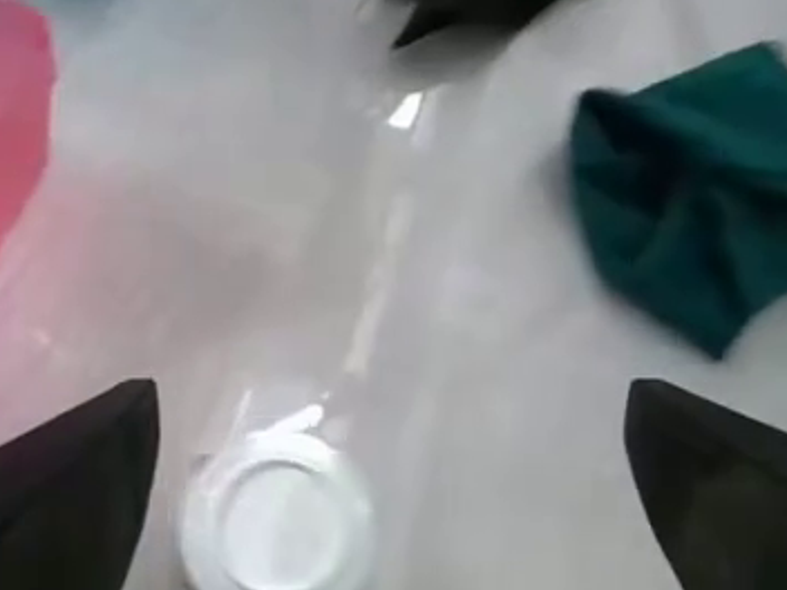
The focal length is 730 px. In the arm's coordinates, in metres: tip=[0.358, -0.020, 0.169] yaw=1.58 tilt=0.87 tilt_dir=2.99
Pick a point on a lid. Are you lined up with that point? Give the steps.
Lid: at (276, 521)
Spot straight below the gripper: (326, 506)
Error right in the picture ≈ -0.011 m
Error up in the picture ≈ -0.004 m
Picture right, in the arm's axes = (cos(yaw), sin(yaw)) = (cos(1.58), sin(1.58)) = (-0.009, 1.000)
Picture up, in the arm's axes = (-sin(yaw), cos(yaw)) = (-1.000, -0.009)
Move = error right × picture right + error up × picture up = -0.011 × (-0.009, 1.000) + (-0.004) × (-1.000, -0.009) = (0.004, -0.011) m
Target = tip + move = (0.358, -0.020) + (0.004, -0.011) = (0.362, -0.031) m
Distance to move = √(0.004² + (-0.011)²) = 0.012 m
Lined up (within 0.02 m)? 0.012 < 0.02, so yes
